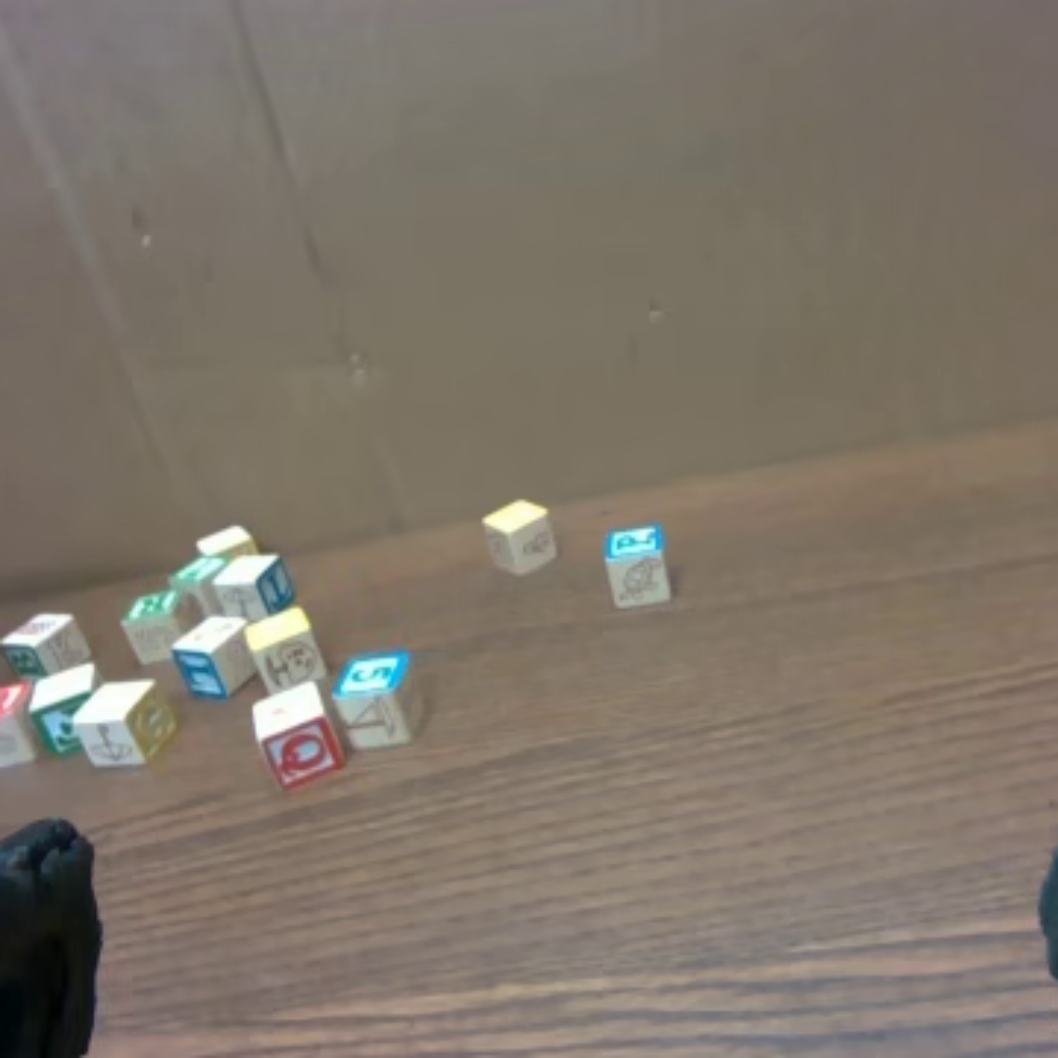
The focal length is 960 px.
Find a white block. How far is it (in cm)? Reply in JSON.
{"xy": [213, 650], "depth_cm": 48.5}
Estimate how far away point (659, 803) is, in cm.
36.2
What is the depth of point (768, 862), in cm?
32.5
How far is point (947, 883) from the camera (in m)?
0.301
